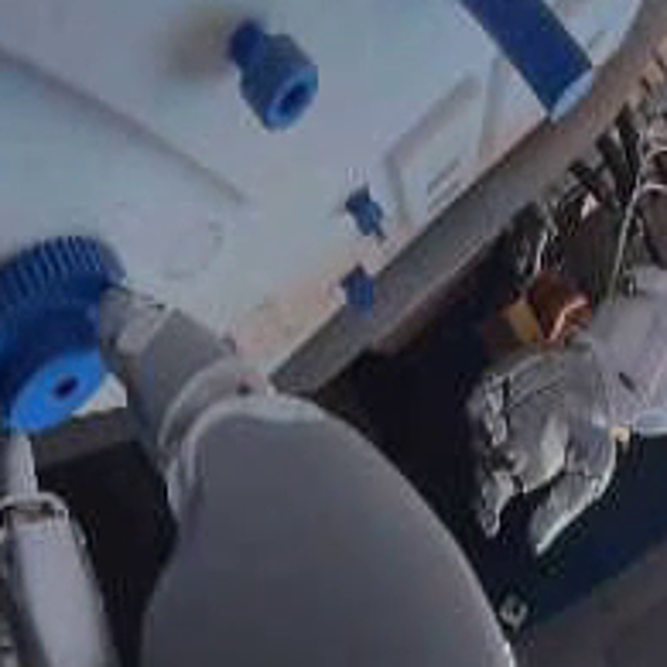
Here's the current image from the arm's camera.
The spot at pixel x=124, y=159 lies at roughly 0.107 m from the camera.
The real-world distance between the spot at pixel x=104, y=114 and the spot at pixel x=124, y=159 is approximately 0.017 m.
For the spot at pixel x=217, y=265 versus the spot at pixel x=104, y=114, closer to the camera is the spot at pixel x=104, y=114.
